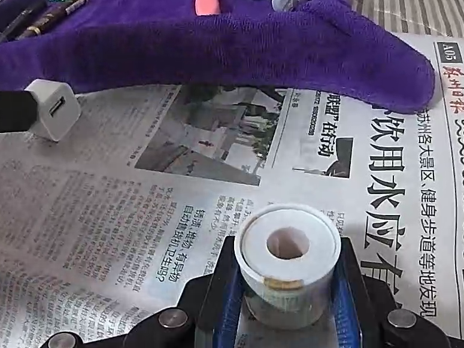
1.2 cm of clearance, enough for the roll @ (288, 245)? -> no
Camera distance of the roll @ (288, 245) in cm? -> It's about 11 cm away.
